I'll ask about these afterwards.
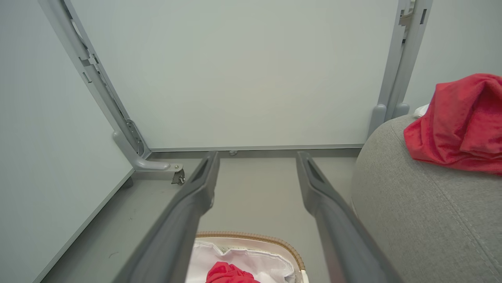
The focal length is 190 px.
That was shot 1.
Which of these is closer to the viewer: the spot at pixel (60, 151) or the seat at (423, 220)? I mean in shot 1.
the seat at (423, 220)
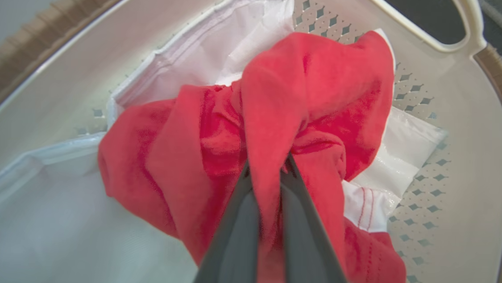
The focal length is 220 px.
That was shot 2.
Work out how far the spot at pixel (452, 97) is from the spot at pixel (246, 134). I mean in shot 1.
about 0.560 metres
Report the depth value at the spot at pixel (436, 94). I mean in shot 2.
about 0.149 metres
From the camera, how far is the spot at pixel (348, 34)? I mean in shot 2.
about 0.167 metres
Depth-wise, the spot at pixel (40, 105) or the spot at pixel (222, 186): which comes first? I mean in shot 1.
the spot at pixel (40, 105)
